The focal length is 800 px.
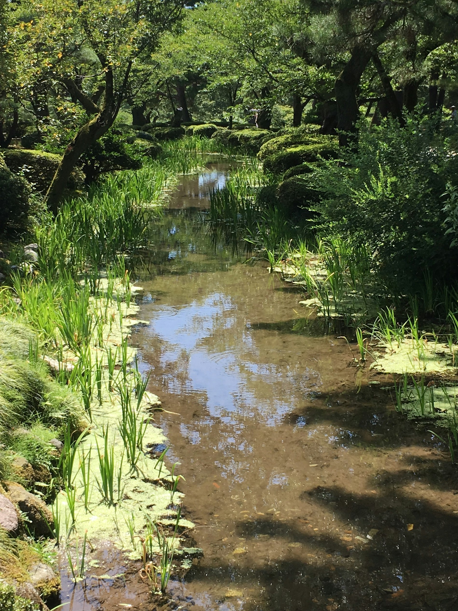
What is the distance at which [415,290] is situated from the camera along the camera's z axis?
26.3 ft

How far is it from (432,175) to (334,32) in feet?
6.57

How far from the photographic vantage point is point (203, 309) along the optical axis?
8936mm

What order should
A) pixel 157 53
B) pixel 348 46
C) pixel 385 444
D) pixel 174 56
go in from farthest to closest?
pixel 174 56 > pixel 157 53 > pixel 348 46 > pixel 385 444

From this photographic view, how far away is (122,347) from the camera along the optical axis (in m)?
6.41

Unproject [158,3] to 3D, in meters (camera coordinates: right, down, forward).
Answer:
(-1.23, -5.29, 13.94)

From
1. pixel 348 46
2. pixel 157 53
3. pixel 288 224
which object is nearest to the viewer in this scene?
pixel 348 46

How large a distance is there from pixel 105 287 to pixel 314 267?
281cm

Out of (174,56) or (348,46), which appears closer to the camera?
(348,46)

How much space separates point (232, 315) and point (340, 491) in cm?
418

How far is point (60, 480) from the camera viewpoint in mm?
4561

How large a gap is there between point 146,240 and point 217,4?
1209 cm

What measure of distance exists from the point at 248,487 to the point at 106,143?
16.6 meters

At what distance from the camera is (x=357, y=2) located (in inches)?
349

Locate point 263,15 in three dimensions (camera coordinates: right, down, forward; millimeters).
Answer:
(739, -6305, 17333)

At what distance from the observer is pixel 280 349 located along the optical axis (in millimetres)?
7380

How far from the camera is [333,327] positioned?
26.4 feet

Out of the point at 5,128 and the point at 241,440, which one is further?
the point at 5,128

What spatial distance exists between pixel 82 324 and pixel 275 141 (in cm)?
1272

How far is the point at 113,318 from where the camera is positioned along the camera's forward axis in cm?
770

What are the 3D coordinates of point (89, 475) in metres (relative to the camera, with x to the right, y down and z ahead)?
(-0.81, 0.99, 4.66)

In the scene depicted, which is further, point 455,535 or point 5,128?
point 5,128

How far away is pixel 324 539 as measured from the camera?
13.4ft
